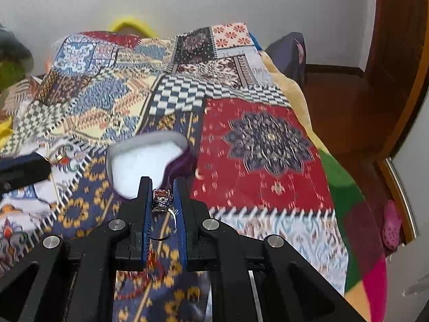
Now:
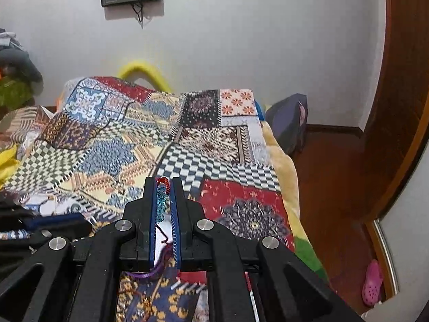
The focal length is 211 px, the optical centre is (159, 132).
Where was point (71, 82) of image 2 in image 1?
[58, 42]
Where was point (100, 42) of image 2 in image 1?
[83, 5]
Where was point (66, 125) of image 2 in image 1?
[56, 81]
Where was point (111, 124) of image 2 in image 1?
[103, 71]
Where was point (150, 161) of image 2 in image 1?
[144, 90]
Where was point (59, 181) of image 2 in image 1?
[50, 128]
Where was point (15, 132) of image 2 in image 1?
[10, 109]
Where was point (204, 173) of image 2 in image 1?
[205, 94]
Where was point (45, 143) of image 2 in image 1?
[37, 102]
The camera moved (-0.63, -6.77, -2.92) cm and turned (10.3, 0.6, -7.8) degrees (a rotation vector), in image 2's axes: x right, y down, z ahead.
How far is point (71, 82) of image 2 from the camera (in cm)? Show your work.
Match in image 1: (58, 42)
Lens distortion: too large to triangulate
Estimated depth: about 76.0 cm
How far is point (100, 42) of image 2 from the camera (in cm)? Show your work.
Match in image 1: (83, 5)
Lens distortion: too large to triangulate
Estimated depth: about 138.1 cm
